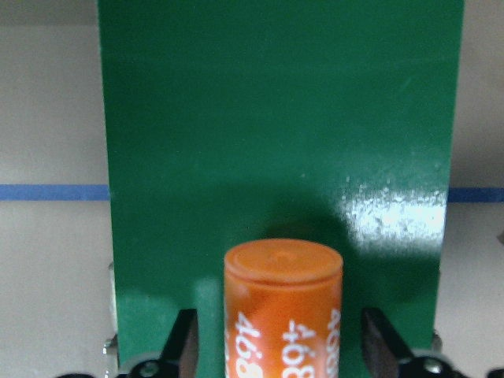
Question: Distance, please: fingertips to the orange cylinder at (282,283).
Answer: Roughly 4.3 centimetres.

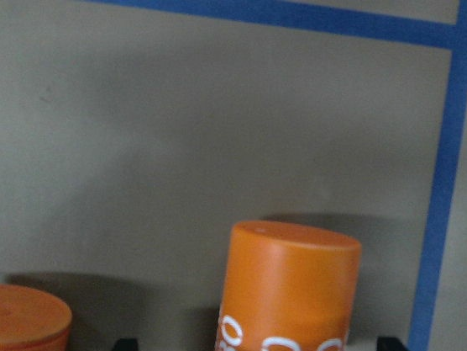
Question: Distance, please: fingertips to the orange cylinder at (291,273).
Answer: Roughly 5.8 centimetres.

